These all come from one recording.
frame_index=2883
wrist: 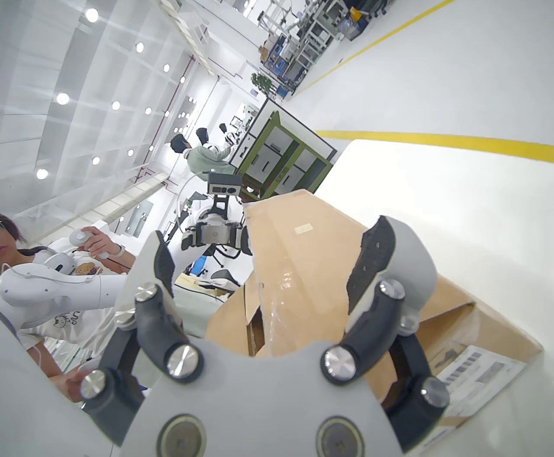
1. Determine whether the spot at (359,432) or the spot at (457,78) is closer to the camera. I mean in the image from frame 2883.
It looks like the spot at (359,432) is nearer.
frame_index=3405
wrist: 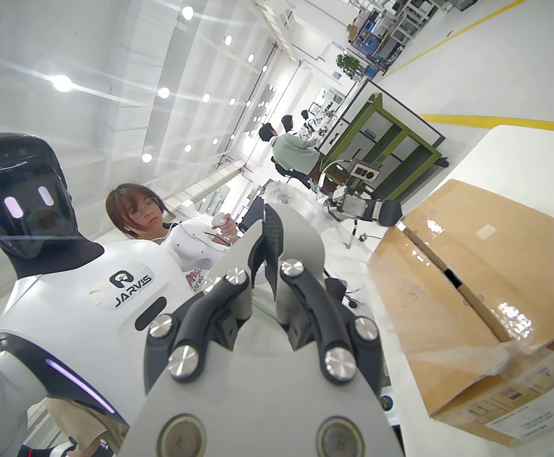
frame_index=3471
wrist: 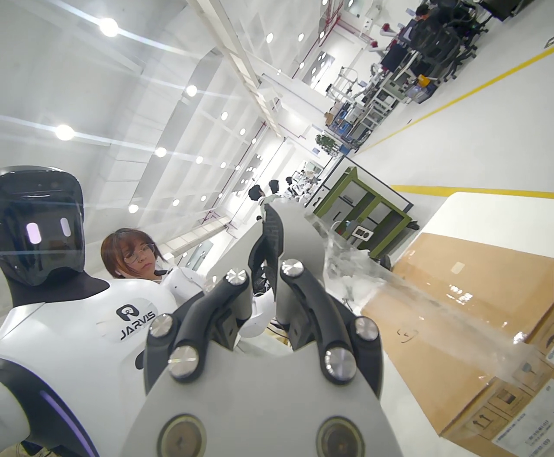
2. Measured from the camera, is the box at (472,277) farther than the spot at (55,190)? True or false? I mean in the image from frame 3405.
false
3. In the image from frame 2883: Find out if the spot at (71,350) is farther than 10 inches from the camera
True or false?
true
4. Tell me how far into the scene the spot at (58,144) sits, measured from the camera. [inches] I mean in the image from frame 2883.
It's 145.1 inches away.
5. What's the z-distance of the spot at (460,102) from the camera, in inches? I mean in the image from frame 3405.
62.7 inches.
